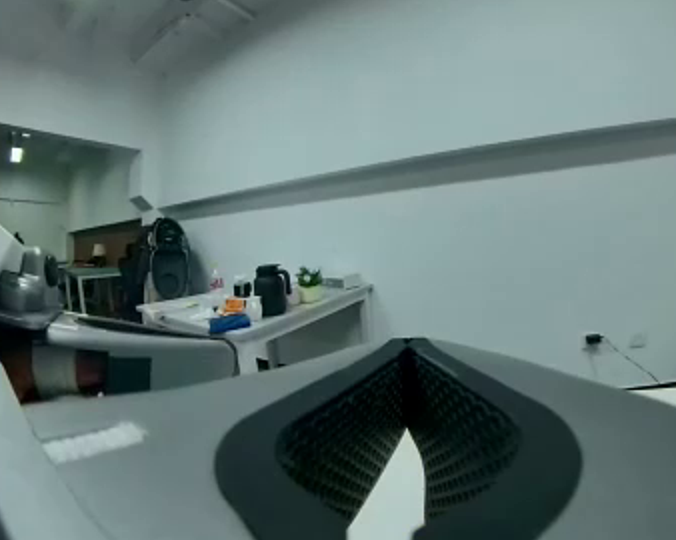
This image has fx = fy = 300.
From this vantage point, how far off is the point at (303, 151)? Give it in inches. 79.8 inches
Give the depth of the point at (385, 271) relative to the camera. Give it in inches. 74.3 inches
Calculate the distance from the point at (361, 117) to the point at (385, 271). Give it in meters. 0.976 meters
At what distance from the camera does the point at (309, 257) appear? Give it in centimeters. 224.2 centimeters
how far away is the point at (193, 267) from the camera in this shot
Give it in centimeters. 327.8 centimeters
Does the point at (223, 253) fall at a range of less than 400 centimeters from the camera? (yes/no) yes
